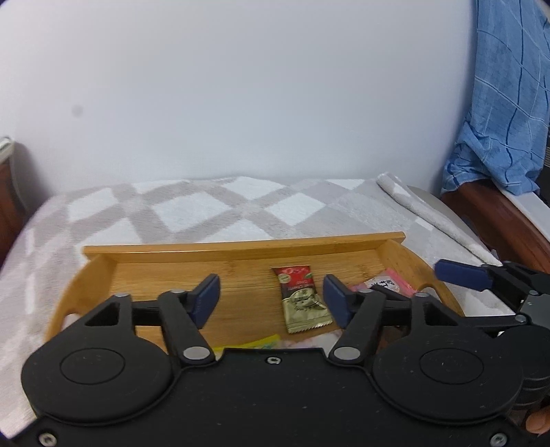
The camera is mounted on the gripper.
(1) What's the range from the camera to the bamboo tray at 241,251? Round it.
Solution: About 26 cm
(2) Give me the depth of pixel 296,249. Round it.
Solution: About 27 cm
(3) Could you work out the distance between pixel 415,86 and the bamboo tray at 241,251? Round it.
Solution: About 45 cm
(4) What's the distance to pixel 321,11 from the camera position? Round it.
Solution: About 30 cm
